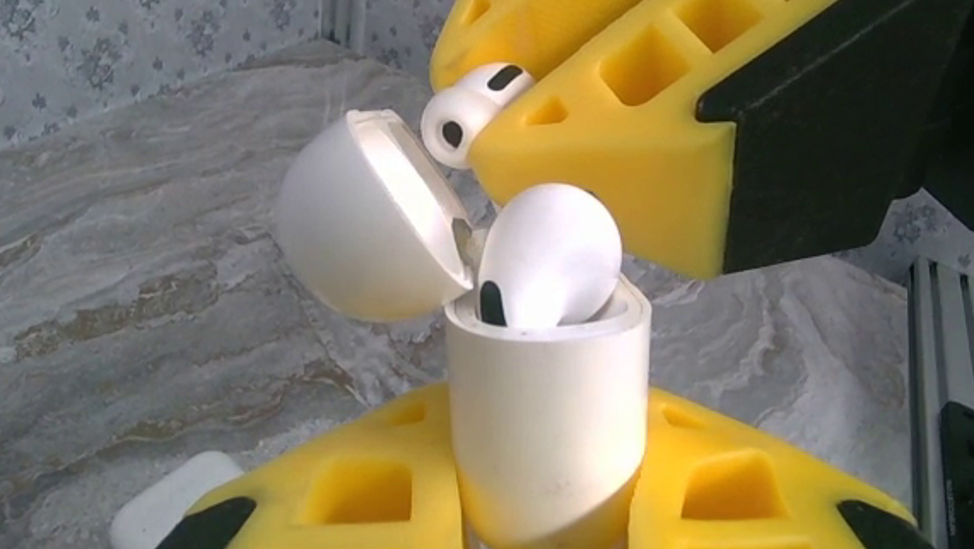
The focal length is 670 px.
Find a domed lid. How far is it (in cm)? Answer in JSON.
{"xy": [357, 216], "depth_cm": 5.9}
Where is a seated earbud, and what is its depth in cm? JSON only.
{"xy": [551, 255], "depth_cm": 6.8}
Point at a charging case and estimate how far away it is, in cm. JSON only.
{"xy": [545, 409], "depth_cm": 6.1}
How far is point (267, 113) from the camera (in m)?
0.656
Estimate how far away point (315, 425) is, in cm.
38.6
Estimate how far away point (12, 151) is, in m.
0.530
